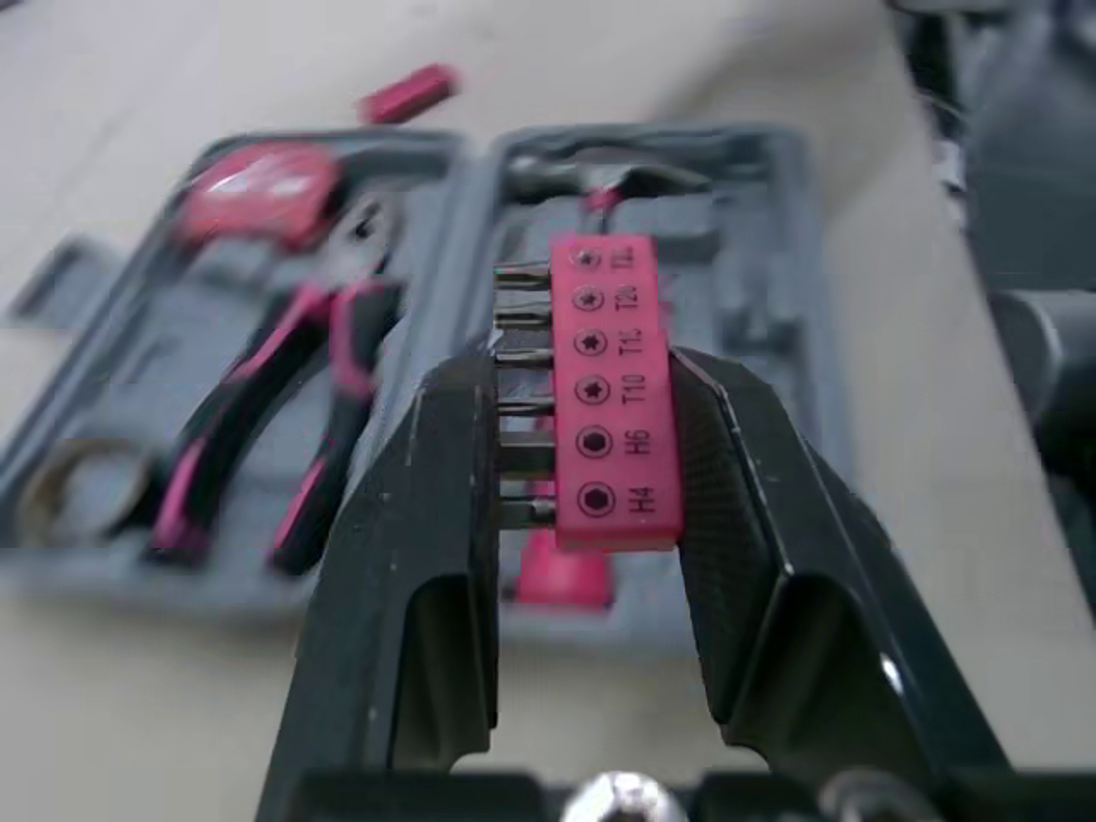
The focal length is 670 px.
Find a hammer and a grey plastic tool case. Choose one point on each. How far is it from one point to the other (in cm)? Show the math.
Hammer: at (610, 175), depth ~ 26.3 cm
Grey plastic tool case: at (740, 249), depth ~ 24.8 cm
Offset in the image plane ~ 5.7 cm
Depth offset = 26.3 - 24.8 = 1.5 cm
Straight-line distance = sqrt(offset in the image plane**2 + depth offset**2) = sqrt(5.7**2 + 1.5**2) = 5.9 cm
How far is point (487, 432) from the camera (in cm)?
7.2
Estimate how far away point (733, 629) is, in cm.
6.5
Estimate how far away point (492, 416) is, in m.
0.077
